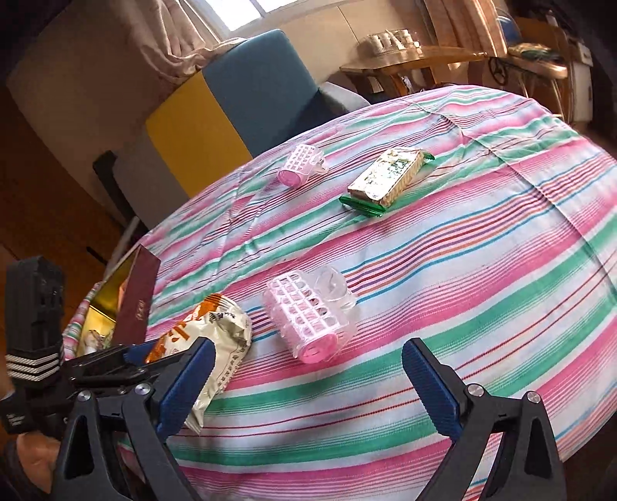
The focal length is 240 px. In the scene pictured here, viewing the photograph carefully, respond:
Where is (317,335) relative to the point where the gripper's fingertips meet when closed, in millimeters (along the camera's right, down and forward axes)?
(4, 0, 1)

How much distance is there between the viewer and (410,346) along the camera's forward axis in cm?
9.9

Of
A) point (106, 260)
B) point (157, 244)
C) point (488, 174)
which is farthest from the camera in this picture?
point (106, 260)

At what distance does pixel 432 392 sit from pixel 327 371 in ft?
0.258

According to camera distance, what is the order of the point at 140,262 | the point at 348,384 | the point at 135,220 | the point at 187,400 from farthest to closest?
the point at 135,220 > the point at 140,262 > the point at 348,384 > the point at 187,400

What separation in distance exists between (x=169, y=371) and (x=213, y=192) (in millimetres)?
431

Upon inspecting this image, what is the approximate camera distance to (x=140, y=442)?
3.8 centimetres

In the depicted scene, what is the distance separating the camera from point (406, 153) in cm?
20.9

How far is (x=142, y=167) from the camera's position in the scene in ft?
2.878

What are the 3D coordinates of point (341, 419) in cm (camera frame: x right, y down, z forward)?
(1.9, 8.7, 11.8)

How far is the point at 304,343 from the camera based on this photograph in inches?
5.10

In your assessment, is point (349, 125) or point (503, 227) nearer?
point (503, 227)

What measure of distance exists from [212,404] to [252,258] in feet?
0.504

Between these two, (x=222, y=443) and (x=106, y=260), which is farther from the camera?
(x=106, y=260)

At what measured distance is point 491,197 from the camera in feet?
0.502

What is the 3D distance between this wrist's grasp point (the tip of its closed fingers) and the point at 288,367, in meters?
0.043

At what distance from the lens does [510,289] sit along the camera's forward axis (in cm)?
11.0

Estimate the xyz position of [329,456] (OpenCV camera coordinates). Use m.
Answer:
(0.013, 0.108, 0.106)

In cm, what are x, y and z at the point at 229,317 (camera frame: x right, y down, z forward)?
(-5.7, 3.4, 16.4)

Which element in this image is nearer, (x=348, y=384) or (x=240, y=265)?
(x=348, y=384)

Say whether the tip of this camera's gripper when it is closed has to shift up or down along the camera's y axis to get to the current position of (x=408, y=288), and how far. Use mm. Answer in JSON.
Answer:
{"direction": "up", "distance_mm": 25}

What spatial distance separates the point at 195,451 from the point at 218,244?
252 mm

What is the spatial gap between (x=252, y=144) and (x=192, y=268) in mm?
757

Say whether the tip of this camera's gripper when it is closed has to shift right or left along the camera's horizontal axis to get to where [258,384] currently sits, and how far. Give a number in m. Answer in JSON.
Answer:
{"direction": "left", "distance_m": 0.037}

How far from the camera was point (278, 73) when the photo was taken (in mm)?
669

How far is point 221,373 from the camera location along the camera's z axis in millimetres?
156

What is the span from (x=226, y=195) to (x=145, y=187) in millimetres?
924
